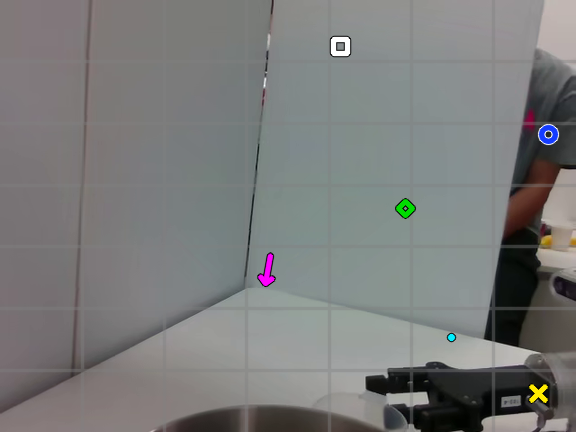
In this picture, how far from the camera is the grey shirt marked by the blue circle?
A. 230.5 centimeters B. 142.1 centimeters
B
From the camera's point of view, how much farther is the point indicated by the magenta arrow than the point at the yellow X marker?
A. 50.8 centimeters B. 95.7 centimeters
A
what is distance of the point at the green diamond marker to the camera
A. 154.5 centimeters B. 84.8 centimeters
B
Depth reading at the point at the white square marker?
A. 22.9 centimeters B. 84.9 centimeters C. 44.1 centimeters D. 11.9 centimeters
B
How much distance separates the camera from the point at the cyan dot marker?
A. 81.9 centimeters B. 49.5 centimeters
A
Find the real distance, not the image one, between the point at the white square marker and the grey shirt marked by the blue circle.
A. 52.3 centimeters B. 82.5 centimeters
B
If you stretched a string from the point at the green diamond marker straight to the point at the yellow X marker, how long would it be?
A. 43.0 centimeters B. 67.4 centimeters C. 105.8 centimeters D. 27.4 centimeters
A
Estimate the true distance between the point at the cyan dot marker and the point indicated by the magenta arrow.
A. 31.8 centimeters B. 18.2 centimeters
A
